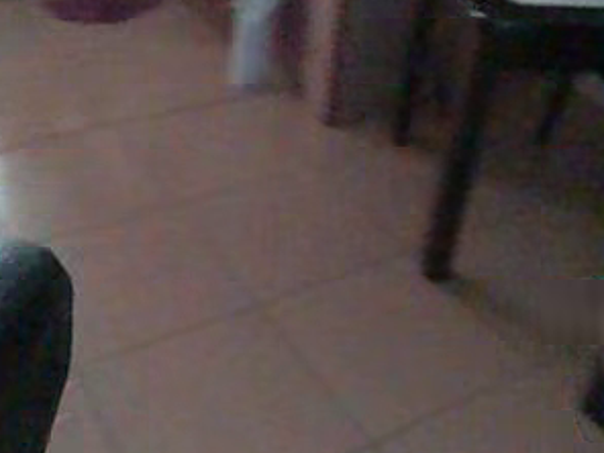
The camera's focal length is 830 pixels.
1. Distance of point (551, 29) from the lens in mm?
1003 mm from the camera.
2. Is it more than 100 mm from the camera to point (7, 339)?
No
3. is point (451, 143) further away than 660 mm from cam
Yes
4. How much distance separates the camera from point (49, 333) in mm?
Around 92 mm.
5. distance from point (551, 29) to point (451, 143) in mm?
That's roughly 196 mm.
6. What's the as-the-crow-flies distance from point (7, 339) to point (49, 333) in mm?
Best guess: 14 mm.
